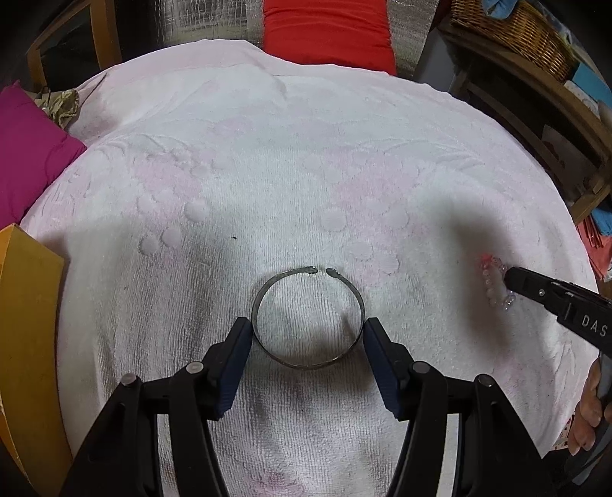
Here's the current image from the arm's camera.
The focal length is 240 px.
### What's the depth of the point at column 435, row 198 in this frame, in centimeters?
17.5 centimeters

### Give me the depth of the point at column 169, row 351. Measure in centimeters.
10.9 centimeters

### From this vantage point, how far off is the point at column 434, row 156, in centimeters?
20.5 centimeters

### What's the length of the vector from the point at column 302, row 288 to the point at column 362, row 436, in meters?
0.092 meters

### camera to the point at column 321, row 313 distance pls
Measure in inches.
5.1 inches

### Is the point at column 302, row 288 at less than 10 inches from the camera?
Yep

